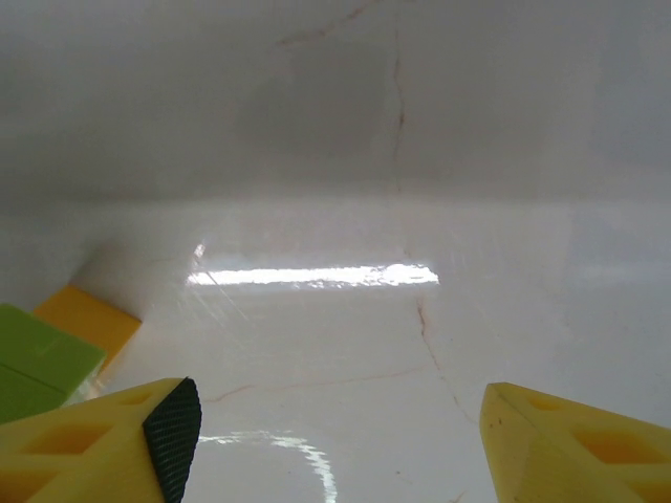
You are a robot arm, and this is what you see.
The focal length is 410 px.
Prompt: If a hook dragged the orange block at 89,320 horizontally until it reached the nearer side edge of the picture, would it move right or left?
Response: left

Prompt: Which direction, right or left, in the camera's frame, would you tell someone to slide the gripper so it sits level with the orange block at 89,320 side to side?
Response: left

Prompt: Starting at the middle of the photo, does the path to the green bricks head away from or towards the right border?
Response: away from

